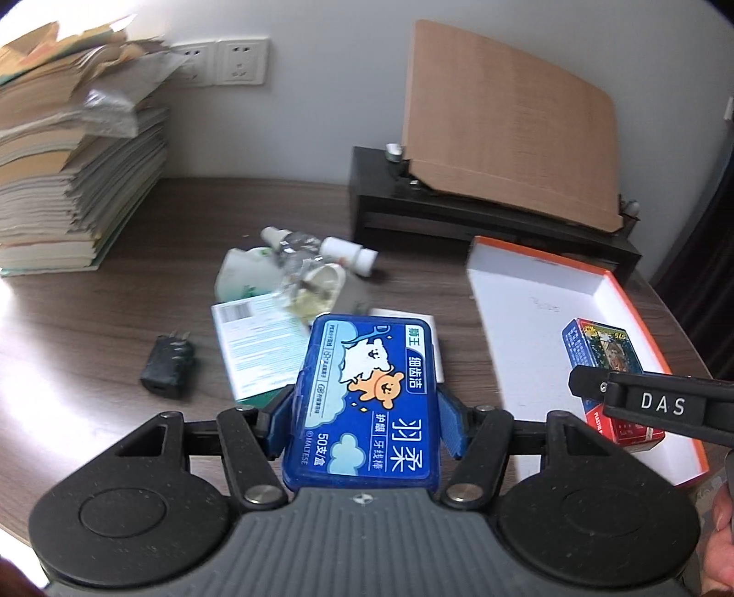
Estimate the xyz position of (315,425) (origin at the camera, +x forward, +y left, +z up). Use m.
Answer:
(0.117, 0.018, -0.040)

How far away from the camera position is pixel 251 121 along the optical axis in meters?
0.46

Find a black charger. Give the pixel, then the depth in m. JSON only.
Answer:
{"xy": [168, 368], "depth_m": 0.220}

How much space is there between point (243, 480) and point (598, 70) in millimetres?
723

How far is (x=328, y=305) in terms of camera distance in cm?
26.0

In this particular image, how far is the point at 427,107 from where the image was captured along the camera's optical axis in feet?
1.19

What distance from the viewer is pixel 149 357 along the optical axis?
0.736ft

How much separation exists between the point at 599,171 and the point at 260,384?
55.1 cm

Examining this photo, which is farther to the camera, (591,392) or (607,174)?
(607,174)

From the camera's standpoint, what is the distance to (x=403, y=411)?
12.2 cm

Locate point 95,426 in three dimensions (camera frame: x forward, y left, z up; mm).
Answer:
(188, 206, -86)

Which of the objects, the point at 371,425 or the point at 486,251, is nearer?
the point at 371,425

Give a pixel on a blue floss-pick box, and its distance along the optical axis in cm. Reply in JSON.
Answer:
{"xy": [367, 395], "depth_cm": 12.7}

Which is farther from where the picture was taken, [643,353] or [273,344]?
[643,353]

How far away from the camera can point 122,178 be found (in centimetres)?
32.8

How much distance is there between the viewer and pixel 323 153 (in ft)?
1.67

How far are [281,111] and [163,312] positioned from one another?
1.185 feet

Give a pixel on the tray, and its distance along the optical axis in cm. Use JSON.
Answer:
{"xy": [528, 294], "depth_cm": 39.2}

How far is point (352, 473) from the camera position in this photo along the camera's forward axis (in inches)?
4.13

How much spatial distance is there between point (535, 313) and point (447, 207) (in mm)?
160
